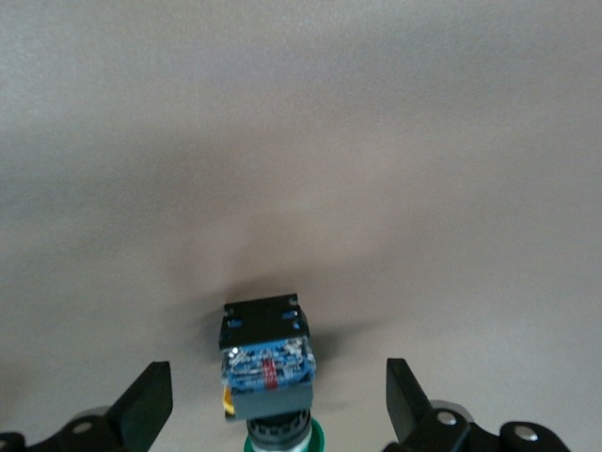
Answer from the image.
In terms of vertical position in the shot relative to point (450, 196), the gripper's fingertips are further down.
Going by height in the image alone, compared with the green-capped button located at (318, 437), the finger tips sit higher.
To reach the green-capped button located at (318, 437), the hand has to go right.
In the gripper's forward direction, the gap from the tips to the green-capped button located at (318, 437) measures 0.5 cm.
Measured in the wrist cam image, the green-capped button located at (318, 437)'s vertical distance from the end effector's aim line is 3.7 cm down.
